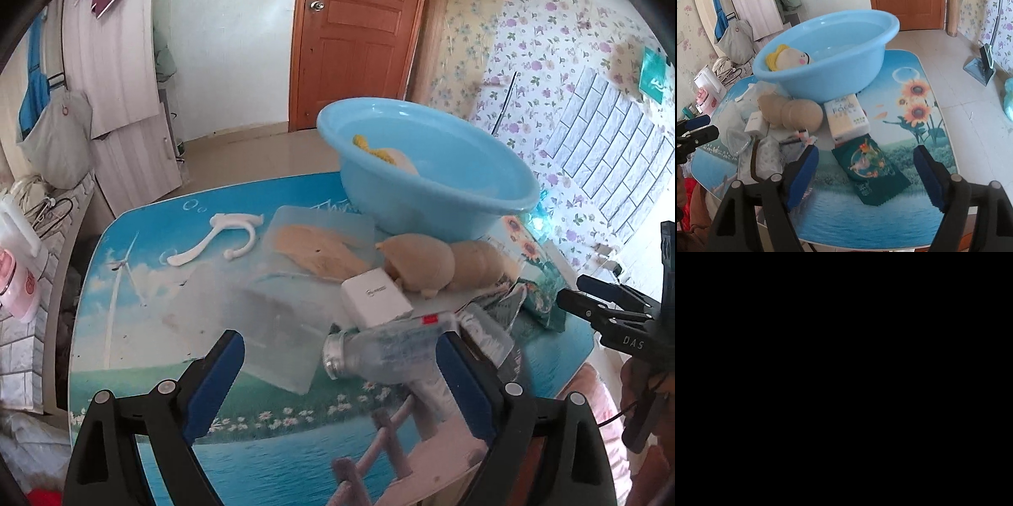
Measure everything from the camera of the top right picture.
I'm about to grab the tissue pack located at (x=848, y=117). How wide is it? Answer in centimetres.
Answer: ~4.4 centimetres
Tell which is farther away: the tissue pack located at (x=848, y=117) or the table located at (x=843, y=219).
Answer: the tissue pack
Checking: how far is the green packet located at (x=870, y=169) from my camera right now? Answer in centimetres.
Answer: ~14.9 centimetres
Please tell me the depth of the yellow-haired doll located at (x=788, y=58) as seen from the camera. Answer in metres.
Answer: ~0.216 metres
